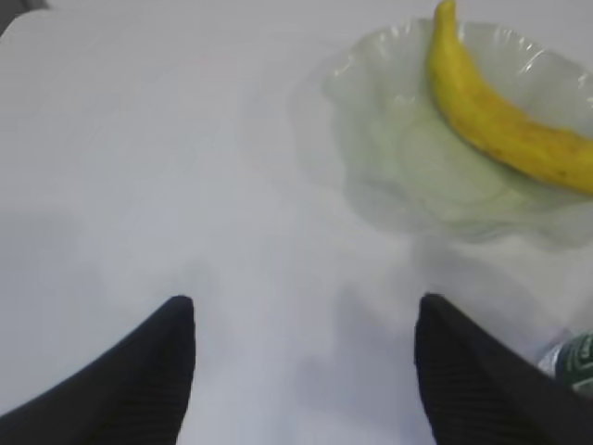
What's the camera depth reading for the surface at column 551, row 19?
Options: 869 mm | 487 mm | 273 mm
487 mm

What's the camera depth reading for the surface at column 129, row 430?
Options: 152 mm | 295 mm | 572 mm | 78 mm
78 mm

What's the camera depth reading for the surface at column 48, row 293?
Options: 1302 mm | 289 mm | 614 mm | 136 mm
289 mm

